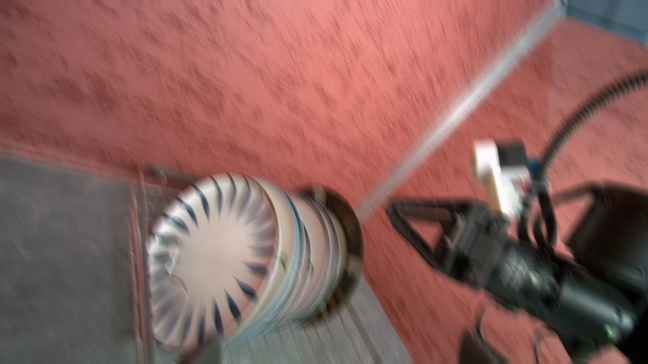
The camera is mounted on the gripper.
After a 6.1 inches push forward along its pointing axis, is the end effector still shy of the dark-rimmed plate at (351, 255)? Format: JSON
{"estimate": true}
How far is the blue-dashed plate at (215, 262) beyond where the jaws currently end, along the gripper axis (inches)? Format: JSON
{"estimate_in": 7.1}
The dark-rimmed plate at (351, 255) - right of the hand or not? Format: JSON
{"estimate": true}
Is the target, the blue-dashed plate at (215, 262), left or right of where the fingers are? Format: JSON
{"estimate": "left"}
